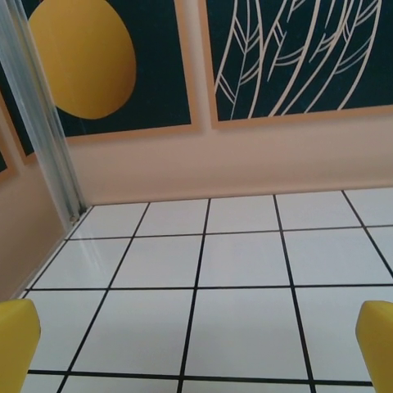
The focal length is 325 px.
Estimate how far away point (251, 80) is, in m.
0.46
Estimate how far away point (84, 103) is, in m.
0.51
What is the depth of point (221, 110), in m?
0.49
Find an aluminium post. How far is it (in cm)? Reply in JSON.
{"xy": [31, 115], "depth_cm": 49.8}
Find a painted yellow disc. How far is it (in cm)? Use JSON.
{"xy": [84, 53], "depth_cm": 47.6}
